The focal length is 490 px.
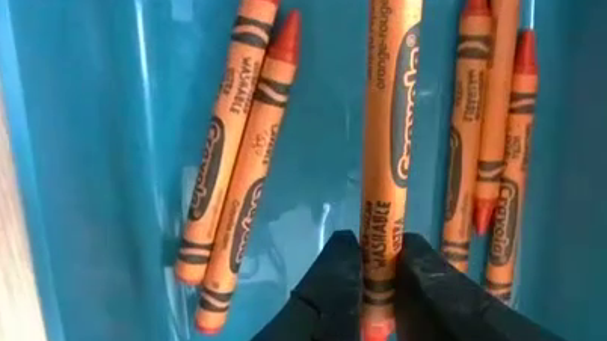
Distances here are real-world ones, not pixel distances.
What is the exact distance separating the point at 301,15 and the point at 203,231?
6.4cm

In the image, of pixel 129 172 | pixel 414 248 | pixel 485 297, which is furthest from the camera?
pixel 129 172

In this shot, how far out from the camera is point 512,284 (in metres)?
0.15

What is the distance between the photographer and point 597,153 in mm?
128

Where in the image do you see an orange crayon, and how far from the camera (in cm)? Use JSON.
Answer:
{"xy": [393, 92], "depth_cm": 8.2}

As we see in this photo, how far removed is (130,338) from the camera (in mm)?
124

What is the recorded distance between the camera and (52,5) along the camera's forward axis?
9.1 centimetres

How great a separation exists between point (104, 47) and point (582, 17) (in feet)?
0.40

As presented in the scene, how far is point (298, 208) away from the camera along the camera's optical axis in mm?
144

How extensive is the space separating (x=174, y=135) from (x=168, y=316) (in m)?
0.05

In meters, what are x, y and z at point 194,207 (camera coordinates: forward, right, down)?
(0.135, -0.029, 0.010)

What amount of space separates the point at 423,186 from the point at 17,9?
0.11 m

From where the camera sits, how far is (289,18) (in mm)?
128

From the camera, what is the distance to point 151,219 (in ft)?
0.45

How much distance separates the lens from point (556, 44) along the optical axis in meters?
0.14

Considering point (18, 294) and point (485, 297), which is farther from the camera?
point (18, 294)

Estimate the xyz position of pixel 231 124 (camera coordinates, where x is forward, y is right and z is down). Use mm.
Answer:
(130, -18, -12)

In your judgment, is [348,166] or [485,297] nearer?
[485,297]
